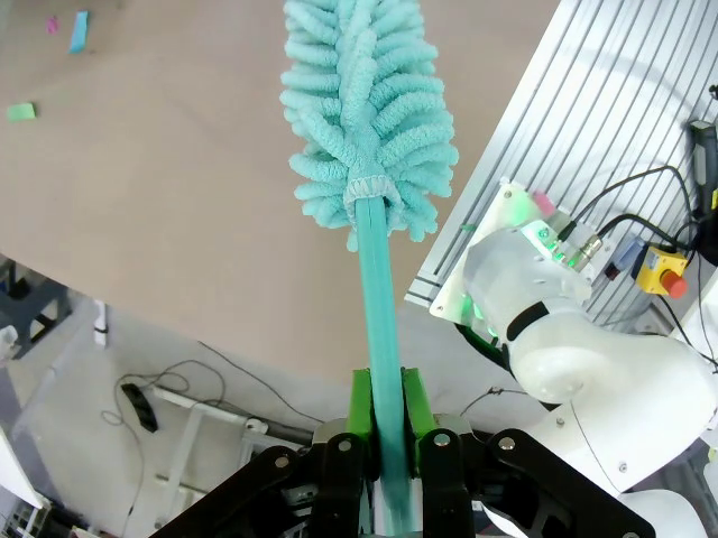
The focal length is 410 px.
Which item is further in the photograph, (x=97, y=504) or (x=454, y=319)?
(x=97, y=504)

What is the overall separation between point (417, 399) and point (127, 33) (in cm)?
43.1

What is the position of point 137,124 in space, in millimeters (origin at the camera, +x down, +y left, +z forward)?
(-160, 239, 365)

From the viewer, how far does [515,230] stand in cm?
56.3

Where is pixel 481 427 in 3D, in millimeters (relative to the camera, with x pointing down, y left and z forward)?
(773, -603, 1924)

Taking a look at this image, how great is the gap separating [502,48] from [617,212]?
1.234 feet

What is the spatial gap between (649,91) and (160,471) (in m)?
2.927

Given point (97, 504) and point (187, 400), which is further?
point (97, 504)

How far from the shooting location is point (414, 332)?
63.26 inches

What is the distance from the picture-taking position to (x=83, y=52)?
316mm

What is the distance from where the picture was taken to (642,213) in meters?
0.562

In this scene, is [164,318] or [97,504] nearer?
[164,318]

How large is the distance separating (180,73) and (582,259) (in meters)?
0.567

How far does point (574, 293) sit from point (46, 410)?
2968 mm

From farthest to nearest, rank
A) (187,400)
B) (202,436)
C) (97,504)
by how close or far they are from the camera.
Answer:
(97,504), (202,436), (187,400)

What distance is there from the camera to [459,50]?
337 mm

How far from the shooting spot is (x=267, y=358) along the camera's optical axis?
1.725ft

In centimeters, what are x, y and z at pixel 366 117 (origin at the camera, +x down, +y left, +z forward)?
(-5.3, -0.1, 12.8)

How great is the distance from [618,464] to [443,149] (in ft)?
1.000

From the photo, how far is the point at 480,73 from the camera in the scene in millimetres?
349

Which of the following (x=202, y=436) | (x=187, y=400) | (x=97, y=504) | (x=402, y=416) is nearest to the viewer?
(x=402, y=416)

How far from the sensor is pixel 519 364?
418 mm

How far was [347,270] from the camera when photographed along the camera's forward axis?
45.9 cm
